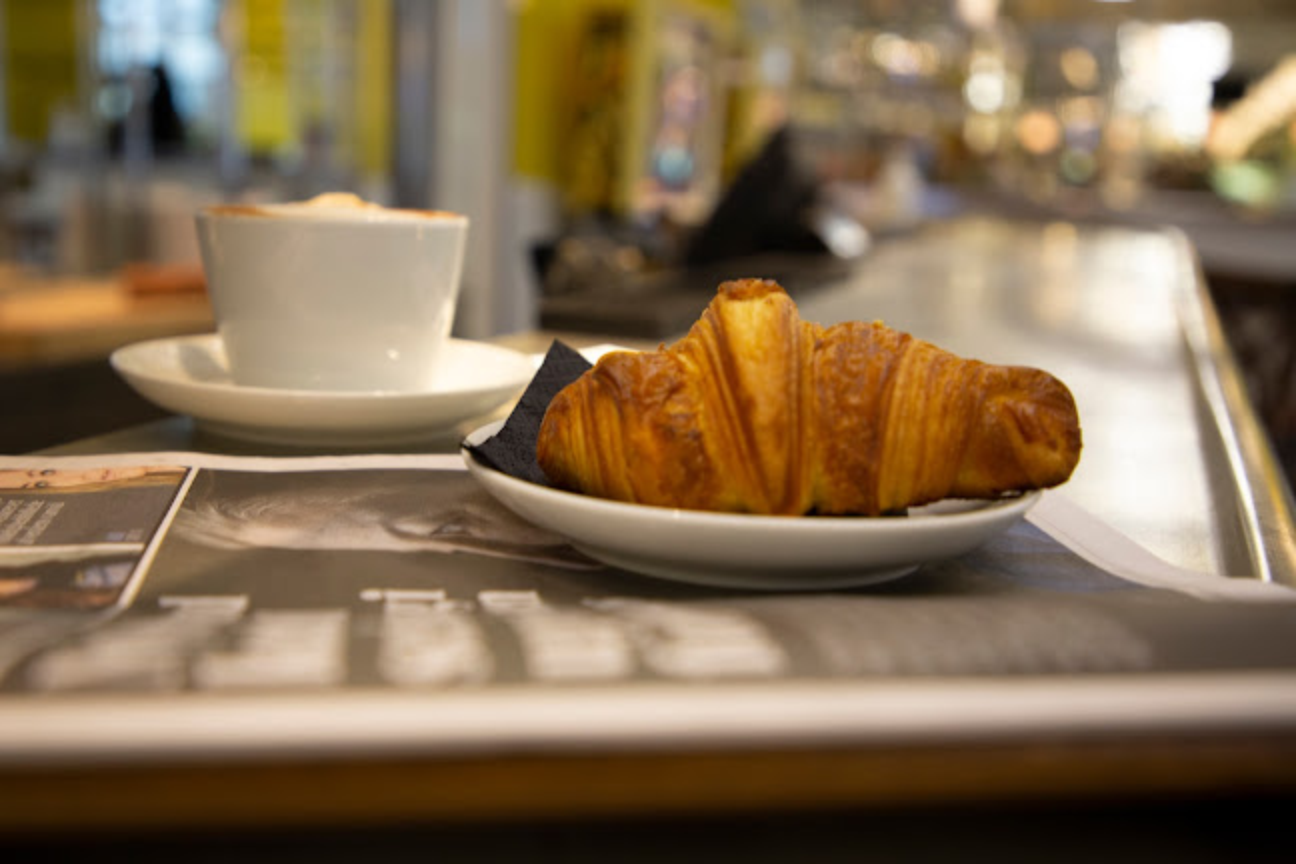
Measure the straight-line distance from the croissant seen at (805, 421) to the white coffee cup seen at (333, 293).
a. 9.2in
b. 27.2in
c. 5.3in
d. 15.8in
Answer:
a.
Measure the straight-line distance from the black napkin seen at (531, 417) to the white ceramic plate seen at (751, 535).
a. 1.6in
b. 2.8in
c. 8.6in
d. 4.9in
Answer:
d.
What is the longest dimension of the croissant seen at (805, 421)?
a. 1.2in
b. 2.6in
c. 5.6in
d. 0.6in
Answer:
c.
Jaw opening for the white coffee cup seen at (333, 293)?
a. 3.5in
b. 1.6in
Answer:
a.
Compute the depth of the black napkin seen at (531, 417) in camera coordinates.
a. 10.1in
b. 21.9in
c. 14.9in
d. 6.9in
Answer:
b.
